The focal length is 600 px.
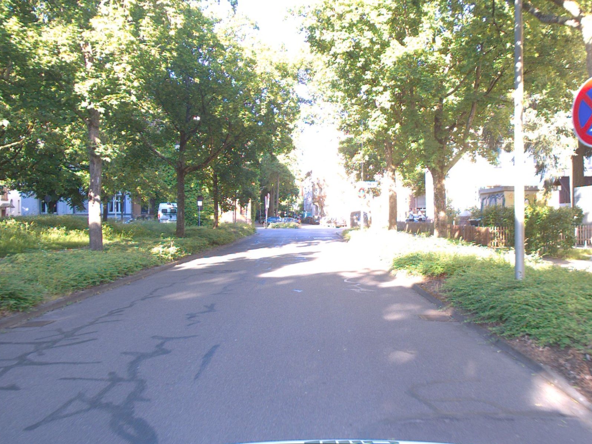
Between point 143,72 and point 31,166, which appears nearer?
point 143,72

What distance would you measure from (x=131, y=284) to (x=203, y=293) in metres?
3.09

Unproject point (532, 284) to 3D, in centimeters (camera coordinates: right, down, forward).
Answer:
(341, 86, 850)

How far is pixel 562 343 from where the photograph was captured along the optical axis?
21.3ft

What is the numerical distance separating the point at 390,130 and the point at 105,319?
1149 centimetres

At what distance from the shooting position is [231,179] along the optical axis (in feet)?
122

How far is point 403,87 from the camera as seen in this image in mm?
18040

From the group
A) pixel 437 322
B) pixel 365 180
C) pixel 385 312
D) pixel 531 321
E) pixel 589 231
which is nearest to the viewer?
pixel 531 321

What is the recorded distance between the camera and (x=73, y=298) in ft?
39.1

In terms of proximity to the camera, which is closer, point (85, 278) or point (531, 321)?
point (531, 321)

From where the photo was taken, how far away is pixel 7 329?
9273 mm

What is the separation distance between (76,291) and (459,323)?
795cm

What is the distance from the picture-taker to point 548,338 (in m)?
6.54

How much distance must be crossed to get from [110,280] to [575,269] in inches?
396

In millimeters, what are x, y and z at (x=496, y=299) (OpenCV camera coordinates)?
(2872, 1058, 8447)

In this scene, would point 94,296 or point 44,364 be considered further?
point 94,296

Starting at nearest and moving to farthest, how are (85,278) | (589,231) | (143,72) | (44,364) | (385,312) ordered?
(44,364), (385,312), (85,278), (143,72), (589,231)

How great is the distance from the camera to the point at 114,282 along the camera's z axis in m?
14.3

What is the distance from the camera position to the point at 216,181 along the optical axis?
130 feet

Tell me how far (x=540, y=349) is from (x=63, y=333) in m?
6.28

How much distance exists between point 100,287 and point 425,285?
7.27 metres

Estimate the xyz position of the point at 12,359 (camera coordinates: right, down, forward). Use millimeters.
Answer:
(-3310, 1526, 7139)

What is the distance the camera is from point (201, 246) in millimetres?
26368
